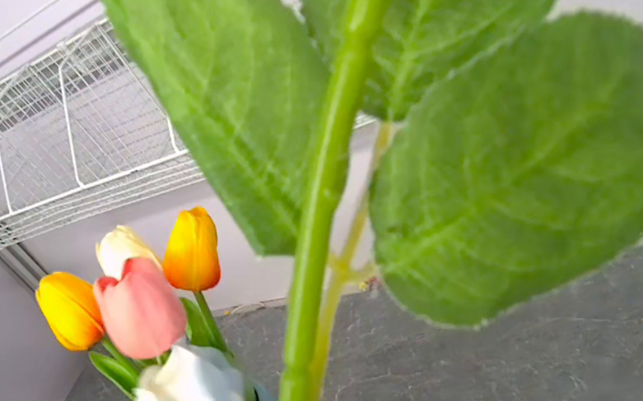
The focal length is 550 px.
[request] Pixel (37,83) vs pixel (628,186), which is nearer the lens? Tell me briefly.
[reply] Closer: pixel (628,186)
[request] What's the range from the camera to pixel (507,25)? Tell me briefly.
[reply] Close to 3.2 inches.
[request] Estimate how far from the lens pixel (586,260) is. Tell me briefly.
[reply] 3.0 inches, roughly.
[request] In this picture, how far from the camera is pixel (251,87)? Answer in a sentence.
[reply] I'd estimate 3.2 inches.
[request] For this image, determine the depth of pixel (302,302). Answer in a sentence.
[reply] It's about 3.3 inches away.
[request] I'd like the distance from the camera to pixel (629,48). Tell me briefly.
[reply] 2.9 inches, roughly.
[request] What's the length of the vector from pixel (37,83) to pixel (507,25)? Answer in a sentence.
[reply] It comes to 26.2 inches.
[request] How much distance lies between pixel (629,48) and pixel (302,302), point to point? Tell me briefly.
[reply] Just about 2.0 inches.
